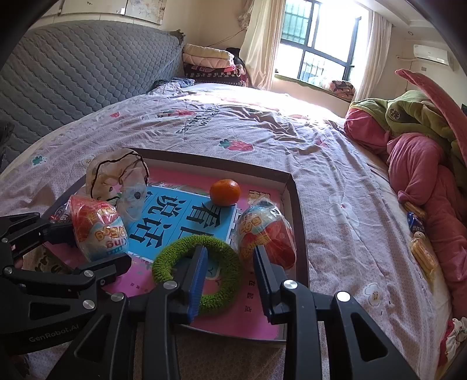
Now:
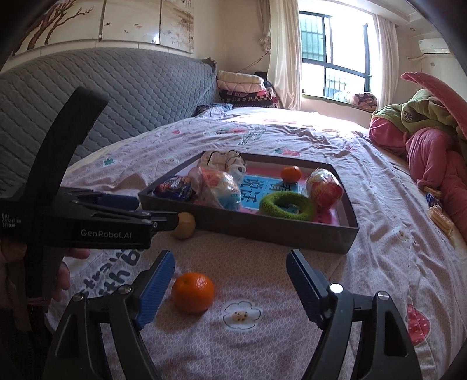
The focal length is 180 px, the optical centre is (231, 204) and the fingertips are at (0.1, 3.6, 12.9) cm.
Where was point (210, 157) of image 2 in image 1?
[97, 171]
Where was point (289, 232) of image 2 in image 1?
[184, 334]
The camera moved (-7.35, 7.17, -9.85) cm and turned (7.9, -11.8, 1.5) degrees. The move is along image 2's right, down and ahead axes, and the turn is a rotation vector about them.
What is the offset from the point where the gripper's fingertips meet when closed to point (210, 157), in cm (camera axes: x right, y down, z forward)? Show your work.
In image 1: (97, 171)
Lens distortion: too large to triangulate
Estimated depth ≈ 30.4 cm
Right of the camera ≈ -3.7 cm
Down from the camera ≈ -8.2 cm
From the fingertips = (right, down, depth) − fingertips = (-3.7, -8.2, 30.4) − (0.1, 3.6, 12.9) = (-3.8, -11.8, 17.5) cm
Between the fingers? no
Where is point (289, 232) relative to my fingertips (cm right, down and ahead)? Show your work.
In image 1: (184, 334)
Lens distortion: too large to triangulate
Estimated depth ≈ 19.0 cm
Right of the camera ≈ 6.4 cm
Down from the camera ≈ 3.1 cm
From the fingertips = (right, down, depth) − fingertips = (6.4, 3.1, 19.0) − (0.1, 3.6, 12.9) = (6.3, -0.5, 6.1) cm
Between the fingers? no
